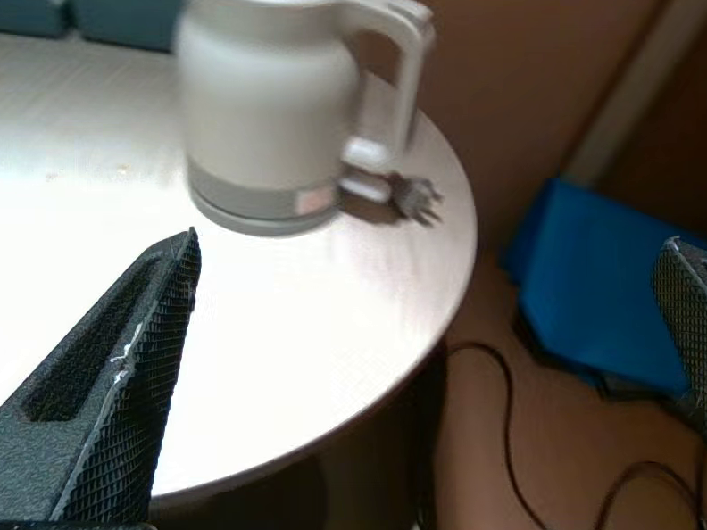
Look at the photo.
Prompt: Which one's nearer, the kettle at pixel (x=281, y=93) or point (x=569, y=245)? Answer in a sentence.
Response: Looking at the kettle at pixel (x=281, y=93) and point (x=569, y=245), the camera sits closer to the kettle at pixel (x=281, y=93).

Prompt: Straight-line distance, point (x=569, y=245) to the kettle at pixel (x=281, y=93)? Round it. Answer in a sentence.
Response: The distance from point (x=569, y=245) to the kettle at pixel (x=281, y=93) is 51cm.

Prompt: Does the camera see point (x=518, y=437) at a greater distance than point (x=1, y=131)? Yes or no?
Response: Yes.

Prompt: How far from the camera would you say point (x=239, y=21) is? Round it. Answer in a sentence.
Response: In camera coordinates, point (x=239, y=21) has a depth of 36cm.

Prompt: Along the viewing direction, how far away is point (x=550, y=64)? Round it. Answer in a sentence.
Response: The camera is separated from point (x=550, y=64) by 76cm.

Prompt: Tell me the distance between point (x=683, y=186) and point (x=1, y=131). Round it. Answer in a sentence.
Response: Measured in 3D, the distance from point (x=683, y=186) to point (x=1, y=131) is 85cm.

